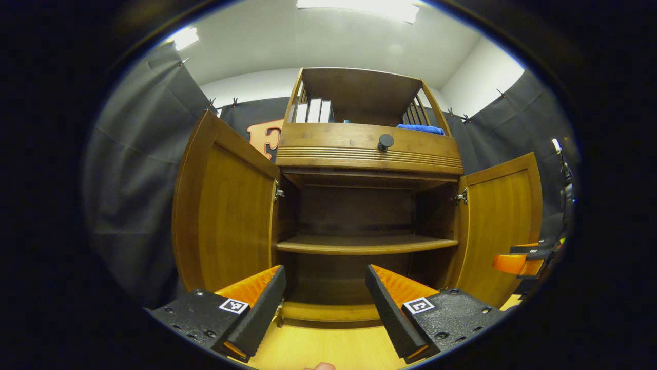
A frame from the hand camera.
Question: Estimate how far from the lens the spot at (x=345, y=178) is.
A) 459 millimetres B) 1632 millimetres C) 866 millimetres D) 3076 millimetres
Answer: A)

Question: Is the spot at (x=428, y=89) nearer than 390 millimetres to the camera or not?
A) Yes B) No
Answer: B)

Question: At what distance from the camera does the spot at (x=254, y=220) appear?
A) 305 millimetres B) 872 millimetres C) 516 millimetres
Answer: A)

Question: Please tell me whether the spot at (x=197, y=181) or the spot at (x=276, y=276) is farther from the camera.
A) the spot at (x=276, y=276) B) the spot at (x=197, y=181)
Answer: B)

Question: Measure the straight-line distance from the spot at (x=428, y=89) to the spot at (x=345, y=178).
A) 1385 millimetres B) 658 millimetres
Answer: B)

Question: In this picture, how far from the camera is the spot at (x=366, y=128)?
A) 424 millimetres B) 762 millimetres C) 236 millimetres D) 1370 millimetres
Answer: A)

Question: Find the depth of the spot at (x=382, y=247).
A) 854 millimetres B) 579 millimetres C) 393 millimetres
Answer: C)

